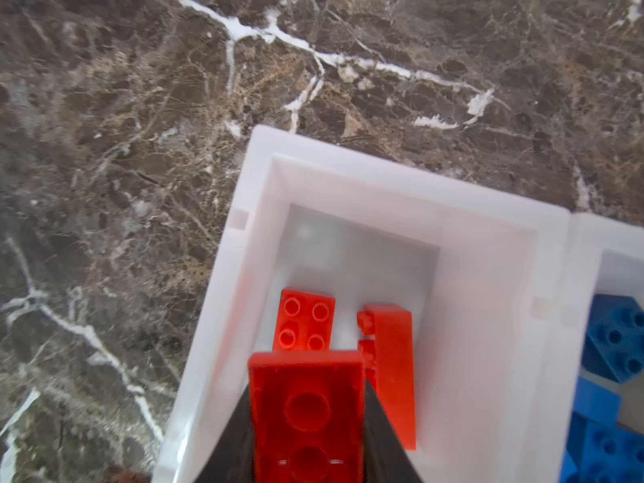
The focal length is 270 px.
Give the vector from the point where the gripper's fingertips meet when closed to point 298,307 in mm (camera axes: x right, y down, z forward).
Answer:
(-8, -16, 58)

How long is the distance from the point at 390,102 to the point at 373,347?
148 mm

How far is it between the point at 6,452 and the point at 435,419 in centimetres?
26.4

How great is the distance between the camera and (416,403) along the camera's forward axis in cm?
14.7

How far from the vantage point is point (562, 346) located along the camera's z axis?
9.9 centimetres

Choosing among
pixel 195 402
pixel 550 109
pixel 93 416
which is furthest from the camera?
pixel 550 109

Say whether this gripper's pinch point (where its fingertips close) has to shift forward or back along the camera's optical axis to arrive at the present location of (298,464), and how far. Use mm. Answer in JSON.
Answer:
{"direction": "back", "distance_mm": 23}

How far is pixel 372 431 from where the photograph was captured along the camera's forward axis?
7.2 centimetres

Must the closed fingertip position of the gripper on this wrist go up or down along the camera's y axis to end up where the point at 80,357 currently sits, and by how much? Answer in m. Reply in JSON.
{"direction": "down", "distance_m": 0.020}

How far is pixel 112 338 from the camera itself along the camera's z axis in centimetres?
16.9

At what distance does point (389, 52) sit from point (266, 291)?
17.3cm

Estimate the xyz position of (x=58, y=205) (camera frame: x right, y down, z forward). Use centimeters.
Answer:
(-18.2, -2.3, 17.4)

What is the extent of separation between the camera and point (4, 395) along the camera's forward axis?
6.43 inches

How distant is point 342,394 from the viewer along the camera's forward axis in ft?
0.24

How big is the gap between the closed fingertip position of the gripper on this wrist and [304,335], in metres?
0.06

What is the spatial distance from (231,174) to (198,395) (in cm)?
12.8

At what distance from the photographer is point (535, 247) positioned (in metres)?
0.10

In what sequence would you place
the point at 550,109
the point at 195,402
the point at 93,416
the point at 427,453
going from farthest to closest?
the point at 550,109
the point at 93,416
the point at 427,453
the point at 195,402

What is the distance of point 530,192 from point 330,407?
18.8 centimetres

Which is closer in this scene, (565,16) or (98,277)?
(98,277)

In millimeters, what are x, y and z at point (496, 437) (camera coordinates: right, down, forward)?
(58, 62, 96)

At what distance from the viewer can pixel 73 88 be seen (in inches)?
7.10

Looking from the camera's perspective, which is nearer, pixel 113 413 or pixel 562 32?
pixel 113 413

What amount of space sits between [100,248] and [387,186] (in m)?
0.19

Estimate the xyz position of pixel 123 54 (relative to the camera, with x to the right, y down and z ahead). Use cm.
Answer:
(-14.2, -12.5, 18.3)

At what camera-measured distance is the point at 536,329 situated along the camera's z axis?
0.10 m
